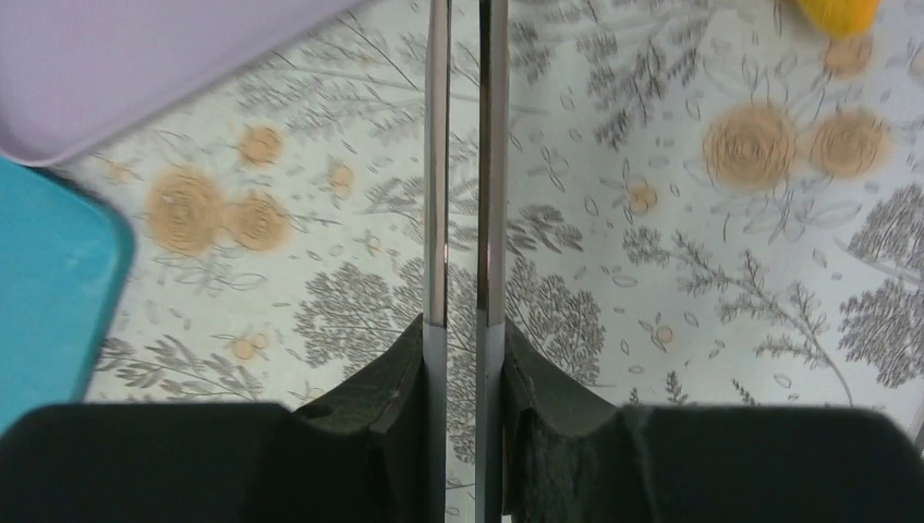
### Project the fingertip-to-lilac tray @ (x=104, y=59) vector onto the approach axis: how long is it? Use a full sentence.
For the fingertips to be even with the lilac tray @ (x=104, y=59), the arm must advance 0.152 metres.

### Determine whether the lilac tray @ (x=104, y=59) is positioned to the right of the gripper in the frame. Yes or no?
no

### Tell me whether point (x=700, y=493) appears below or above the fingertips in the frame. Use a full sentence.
Point (x=700, y=493) appears below the fingertips in the frame.

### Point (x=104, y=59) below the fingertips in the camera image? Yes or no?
No.

